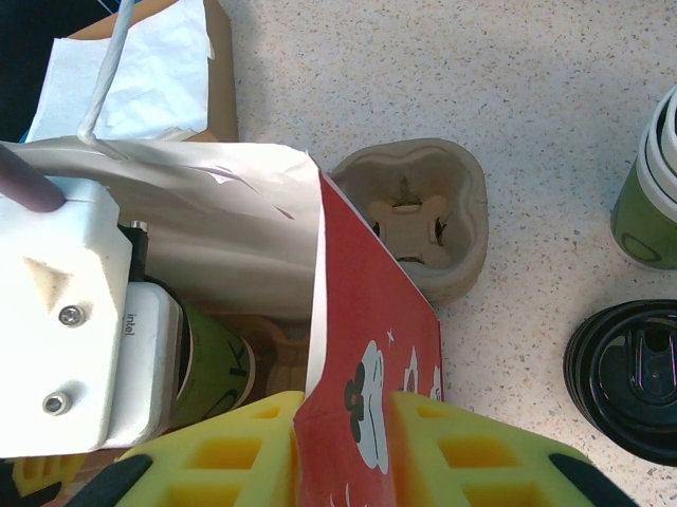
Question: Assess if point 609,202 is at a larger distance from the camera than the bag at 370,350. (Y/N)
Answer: Y

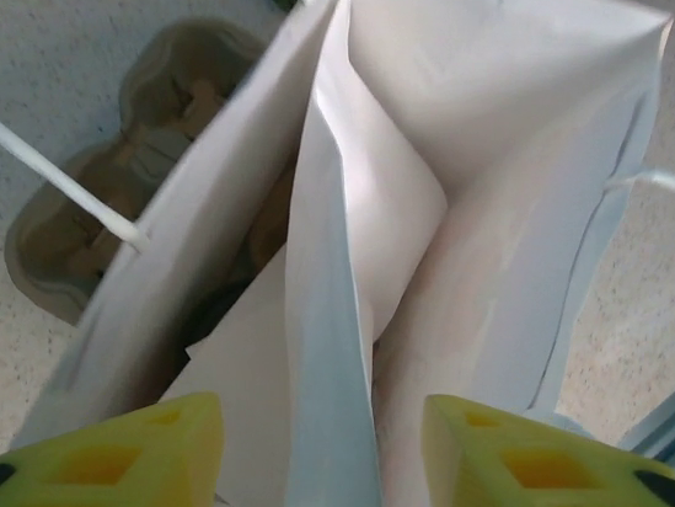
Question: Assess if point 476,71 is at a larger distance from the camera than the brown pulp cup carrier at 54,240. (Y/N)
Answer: N

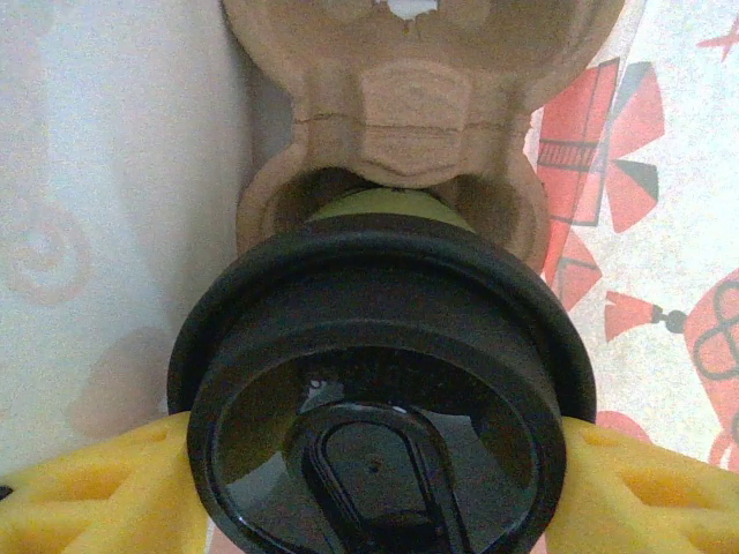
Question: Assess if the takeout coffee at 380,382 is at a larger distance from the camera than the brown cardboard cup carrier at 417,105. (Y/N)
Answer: N

